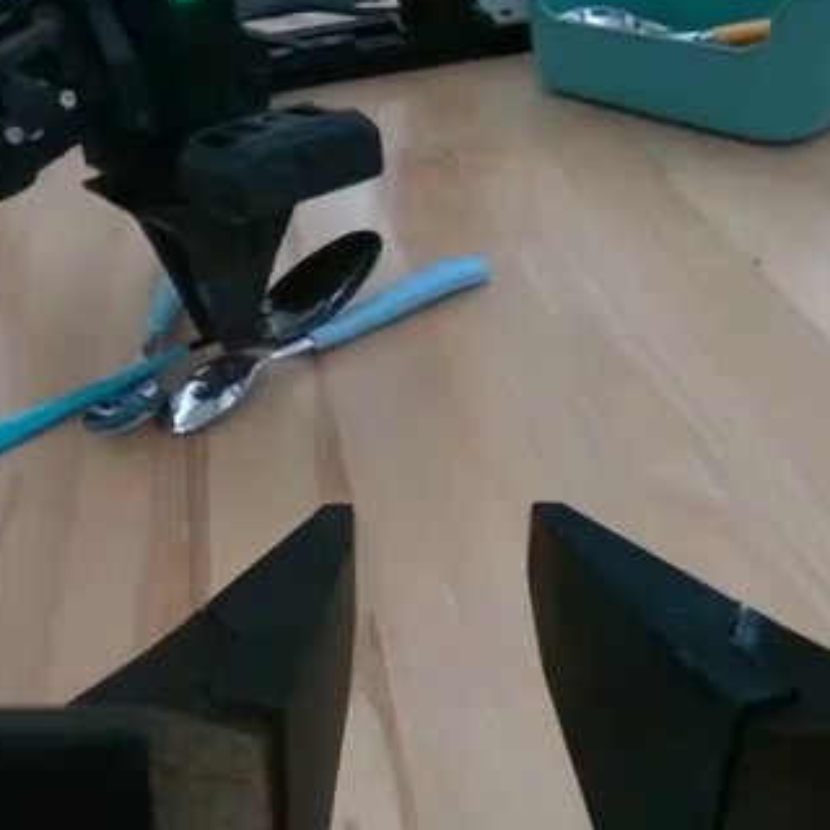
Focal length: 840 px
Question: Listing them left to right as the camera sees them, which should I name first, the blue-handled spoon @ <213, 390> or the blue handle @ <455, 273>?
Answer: the blue-handled spoon

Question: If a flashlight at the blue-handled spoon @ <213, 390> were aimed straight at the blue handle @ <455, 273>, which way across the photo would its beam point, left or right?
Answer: right

